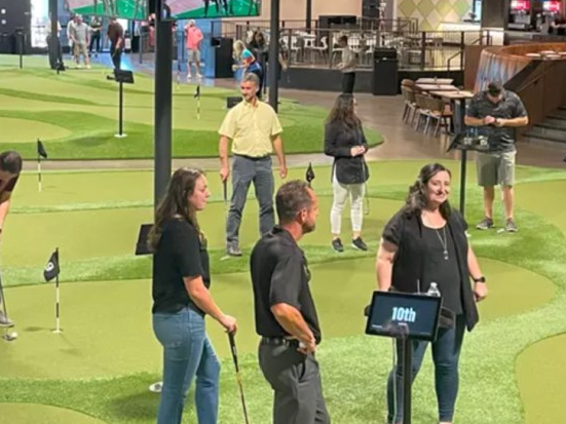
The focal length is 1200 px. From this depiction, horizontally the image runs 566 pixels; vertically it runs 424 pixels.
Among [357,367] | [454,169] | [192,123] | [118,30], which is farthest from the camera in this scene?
[118,30]

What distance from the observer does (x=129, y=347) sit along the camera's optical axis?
835 centimetres

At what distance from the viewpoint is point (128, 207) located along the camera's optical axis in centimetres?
1387

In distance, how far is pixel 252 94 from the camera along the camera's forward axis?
1057cm

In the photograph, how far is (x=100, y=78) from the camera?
3050 centimetres

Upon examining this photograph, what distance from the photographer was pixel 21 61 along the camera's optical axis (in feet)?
111

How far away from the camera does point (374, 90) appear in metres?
30.2

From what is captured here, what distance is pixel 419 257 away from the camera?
637 centimetres

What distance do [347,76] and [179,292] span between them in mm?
18116

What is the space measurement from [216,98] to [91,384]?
2008cm

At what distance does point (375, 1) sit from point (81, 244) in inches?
1244

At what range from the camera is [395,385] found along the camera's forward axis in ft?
21.8

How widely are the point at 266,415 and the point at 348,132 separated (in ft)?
14.7

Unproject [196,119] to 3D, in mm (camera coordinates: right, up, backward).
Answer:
(-1637, 1755, -22694)

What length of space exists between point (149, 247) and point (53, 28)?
88.6ft

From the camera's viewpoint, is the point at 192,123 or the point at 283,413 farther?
the point at 192,123

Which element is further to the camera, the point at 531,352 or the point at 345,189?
the point at 345,189

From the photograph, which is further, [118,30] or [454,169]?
[118,30]

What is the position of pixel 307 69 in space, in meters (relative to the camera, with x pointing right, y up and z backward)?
(0.64, 3.72, -31.31)

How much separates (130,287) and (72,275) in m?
0.69

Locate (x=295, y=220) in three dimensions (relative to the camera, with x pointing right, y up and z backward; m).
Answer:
(0.06, -0.04, -5.43)

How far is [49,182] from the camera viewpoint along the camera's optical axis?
51.1 feet

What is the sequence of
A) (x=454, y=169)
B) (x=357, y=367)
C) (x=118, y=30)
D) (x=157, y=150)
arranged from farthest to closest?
(x=118, y=30)
(x=454, y=169)
(x=157, y=150)
(x=357, y=367)
